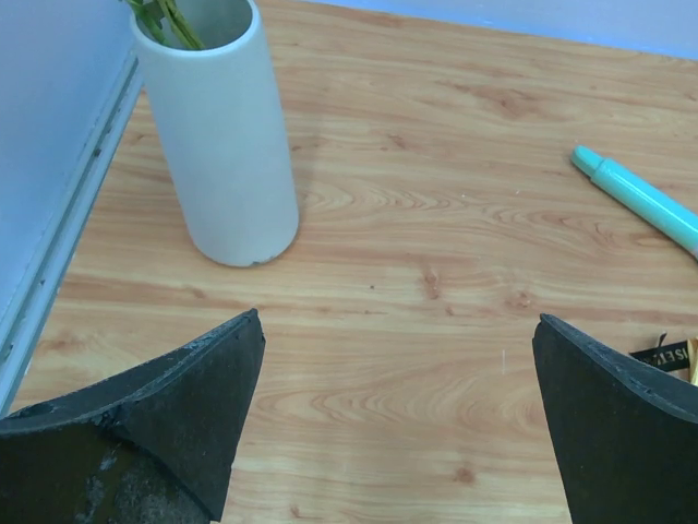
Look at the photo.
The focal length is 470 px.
(1) side-to-side offset of the black strap at (668, 357) from fingertips
Answer in inches. Roughly is fine. Return JSON. Count right as positive.
Solution: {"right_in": 10}
(2) Tell me whether the vase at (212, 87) is left or right of the end effector. Return JSON.
Solution: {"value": "left"}
(3) The black strap at (668, 357) is how far from the camera? Answer in inches. Roughly is fine. Return JSON.
Solution: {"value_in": 17}
(4) In the approach direction, what's the distance between the fingertips and the vase? Answer in inches. Roughly is fine. Return JSON.
Solution: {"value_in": 7}
